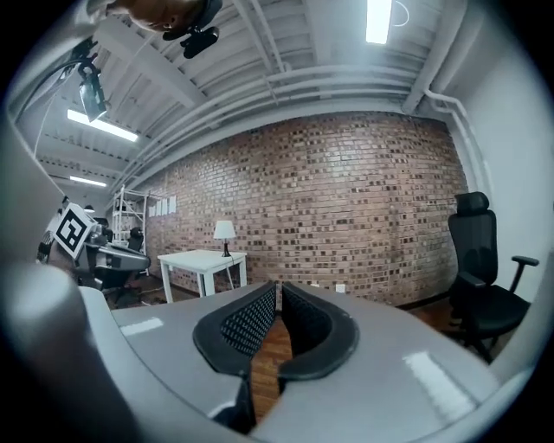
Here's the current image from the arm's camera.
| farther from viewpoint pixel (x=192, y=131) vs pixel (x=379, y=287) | pixel (x=192, y=131) |
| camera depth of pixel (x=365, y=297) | 107 cm |
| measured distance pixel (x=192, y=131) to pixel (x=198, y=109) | 44 cm |
